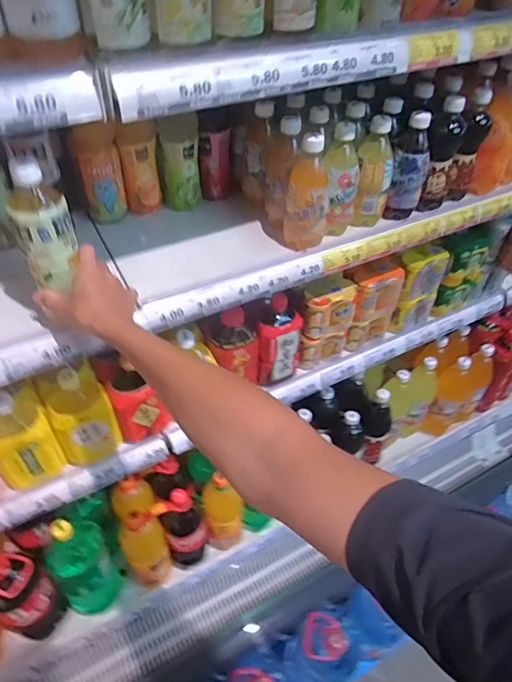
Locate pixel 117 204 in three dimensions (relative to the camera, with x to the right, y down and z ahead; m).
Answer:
(-0.226, -0.223, 0.766)

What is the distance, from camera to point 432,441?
1313mm

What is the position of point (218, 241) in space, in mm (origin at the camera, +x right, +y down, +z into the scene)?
(-62, -163, 768)

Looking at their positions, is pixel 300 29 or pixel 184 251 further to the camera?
pixel 184 251

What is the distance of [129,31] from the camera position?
17.77 inches

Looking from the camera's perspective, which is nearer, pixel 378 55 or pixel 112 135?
pixel 378 55

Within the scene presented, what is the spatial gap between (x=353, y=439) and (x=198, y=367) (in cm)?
80.2

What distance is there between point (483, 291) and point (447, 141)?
0.45 meters

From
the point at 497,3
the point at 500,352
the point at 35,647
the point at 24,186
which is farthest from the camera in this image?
the point at 500,352

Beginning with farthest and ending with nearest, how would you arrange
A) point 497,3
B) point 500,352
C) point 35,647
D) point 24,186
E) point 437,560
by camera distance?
point 500,352 > point 35,647 > point 497,3 > point 24,186 > point 437,560

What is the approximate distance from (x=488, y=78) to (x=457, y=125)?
15.7cm

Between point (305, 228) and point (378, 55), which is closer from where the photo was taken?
point (378, 55)

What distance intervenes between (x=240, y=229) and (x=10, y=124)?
1.314 feet

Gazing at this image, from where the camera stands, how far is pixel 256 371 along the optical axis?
0.90 meters

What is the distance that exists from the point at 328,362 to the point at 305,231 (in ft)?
1.20

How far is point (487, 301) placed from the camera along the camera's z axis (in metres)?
1.14

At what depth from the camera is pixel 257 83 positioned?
51.7 cm

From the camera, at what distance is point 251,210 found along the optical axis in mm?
833

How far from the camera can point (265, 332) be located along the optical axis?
0.88 m

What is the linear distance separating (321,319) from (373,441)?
16.80 inches

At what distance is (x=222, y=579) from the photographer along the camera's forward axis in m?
1.11

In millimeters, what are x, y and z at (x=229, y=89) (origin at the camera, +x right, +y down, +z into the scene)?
(-28, -272, 505)

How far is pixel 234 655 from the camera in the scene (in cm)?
117.1
